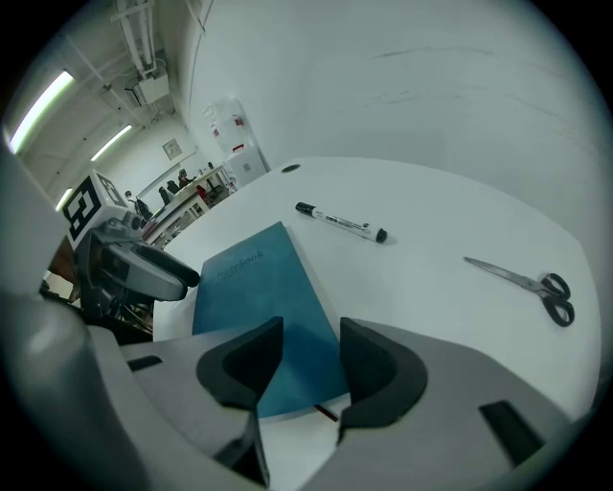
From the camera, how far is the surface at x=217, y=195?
3.573m.
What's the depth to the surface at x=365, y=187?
0.247m.
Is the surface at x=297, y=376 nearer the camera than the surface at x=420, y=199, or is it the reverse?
The surface at x=297, y=376.
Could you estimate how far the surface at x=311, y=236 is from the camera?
0.198m.
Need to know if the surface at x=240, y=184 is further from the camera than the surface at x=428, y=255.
Yep.
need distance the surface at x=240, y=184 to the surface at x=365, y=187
1.237m.
